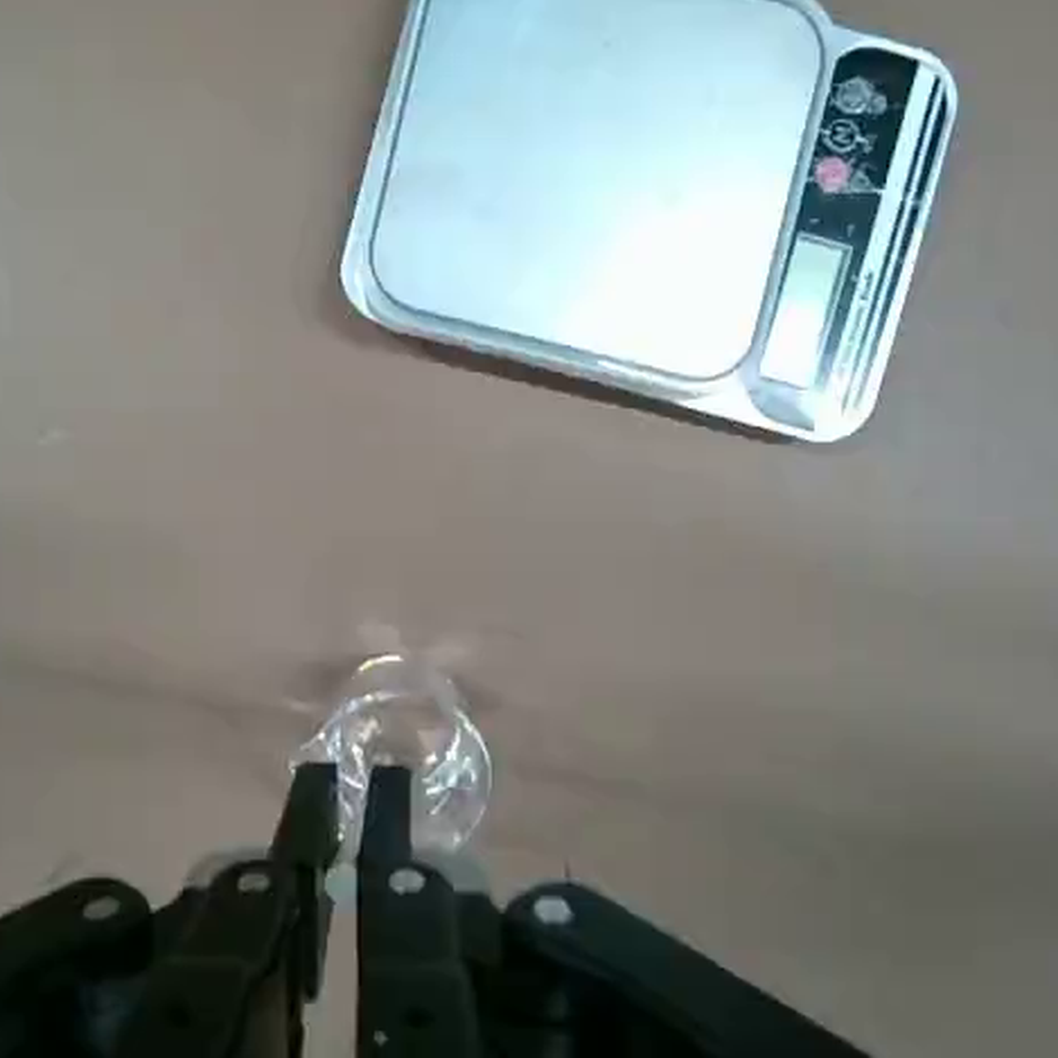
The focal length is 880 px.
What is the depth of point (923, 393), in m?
0.343
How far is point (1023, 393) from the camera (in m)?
0.344
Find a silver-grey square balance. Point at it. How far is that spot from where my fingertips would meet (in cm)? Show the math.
Where the fingertips would meet: at (356, 813), depth ≈ 15.6 cm
Silver-grey square balance: at (648, 183), depth ≈ 30.3 cm
Forward = object depth - fingertip depth = 30.3 - 15.6 = 14.7 cm
Right of the fingertips ≈ 9.4 cm
Down from the fingertips ≈ -17.1 cm
Distance = sqrt(forward^2 + right^2 + down^2) = sqrt(14.7^2 + 9.4^2 + (-17.1)^2) = 24.4 cm
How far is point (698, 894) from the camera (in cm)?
35.5
